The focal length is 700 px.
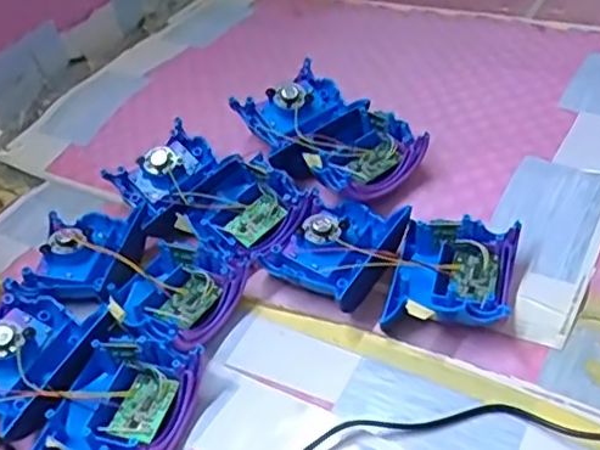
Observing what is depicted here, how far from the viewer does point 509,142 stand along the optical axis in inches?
22.34

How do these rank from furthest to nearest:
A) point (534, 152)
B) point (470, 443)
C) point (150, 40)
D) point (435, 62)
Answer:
point (150, 40), point (435, 62), point (534, 152), point (470, 443)

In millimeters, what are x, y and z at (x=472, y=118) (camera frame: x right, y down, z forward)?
(150, -92, 606)

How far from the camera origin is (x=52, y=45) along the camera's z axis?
73.8cm

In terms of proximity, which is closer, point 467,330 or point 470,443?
point 470,443

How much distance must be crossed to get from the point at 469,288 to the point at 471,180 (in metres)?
0.110

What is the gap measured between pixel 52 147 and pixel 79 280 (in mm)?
227

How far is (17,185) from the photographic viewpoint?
0.655 meters

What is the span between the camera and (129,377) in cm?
44.1

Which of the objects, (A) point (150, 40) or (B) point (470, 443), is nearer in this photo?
(B) point (470, 443)

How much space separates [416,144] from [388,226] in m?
0.075

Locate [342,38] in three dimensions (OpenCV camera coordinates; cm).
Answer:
(4.5, -19.5, 73.3)

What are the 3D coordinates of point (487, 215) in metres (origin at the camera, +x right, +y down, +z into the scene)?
(0.142, -0.007, 0.529)

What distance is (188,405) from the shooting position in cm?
43.0

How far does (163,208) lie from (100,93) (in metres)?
0.241

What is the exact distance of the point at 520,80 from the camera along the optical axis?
629mm

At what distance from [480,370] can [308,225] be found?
0.500 feet

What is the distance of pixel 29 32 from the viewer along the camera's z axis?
0.713 meters

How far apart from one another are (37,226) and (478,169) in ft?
1.204

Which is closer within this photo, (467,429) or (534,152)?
(467,429)

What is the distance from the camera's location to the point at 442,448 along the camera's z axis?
0.392m

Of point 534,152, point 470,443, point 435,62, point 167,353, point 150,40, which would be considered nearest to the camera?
point 470,443

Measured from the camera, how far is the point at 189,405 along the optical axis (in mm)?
431
